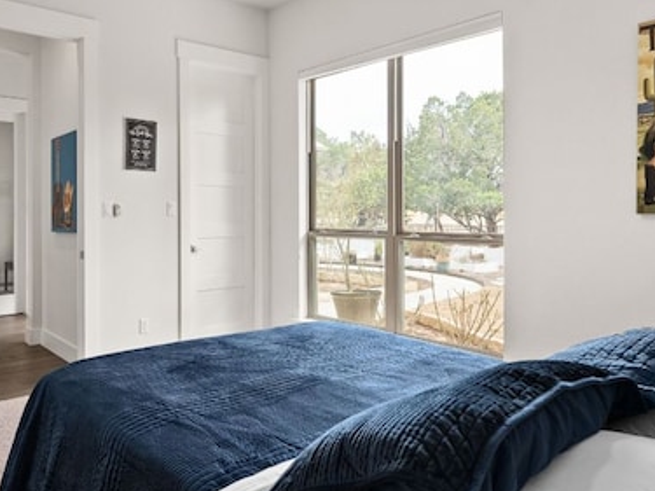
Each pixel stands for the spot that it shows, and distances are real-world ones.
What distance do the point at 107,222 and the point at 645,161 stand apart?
10.2ft

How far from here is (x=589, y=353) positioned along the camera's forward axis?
1.52m

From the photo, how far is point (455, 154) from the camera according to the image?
3.74 meters

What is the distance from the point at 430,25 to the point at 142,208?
228 centimetres

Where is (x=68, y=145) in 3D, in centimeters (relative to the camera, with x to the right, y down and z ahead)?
(-203, -78, 444)

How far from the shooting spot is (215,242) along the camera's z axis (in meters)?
4.60

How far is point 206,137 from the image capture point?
4.50m

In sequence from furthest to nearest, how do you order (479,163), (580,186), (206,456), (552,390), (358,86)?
(358,86), (479,163), (580,186), (206,456), (552,390)

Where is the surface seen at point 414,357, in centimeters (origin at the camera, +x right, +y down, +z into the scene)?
(33, 43, 236)

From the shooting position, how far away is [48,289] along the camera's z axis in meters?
4.82

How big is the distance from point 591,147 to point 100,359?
2.43m

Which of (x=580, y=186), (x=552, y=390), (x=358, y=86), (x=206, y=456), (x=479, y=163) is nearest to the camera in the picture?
(x=552, y=390)

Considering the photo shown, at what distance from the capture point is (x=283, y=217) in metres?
4.73

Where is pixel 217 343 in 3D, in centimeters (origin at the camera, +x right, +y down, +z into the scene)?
(-46, 40, 247)

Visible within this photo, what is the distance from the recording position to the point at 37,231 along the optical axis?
16.7 ft

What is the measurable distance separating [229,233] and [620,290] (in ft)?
9.19

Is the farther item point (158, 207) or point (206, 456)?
point (158, 207)

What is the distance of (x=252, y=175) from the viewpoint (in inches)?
188

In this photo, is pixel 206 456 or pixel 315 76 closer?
pixel 206 456

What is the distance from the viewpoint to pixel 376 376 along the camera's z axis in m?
2.09

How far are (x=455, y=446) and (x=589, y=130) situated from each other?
2.46m

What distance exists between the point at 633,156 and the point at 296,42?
104 inches

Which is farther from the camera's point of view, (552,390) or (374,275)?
(374,275)
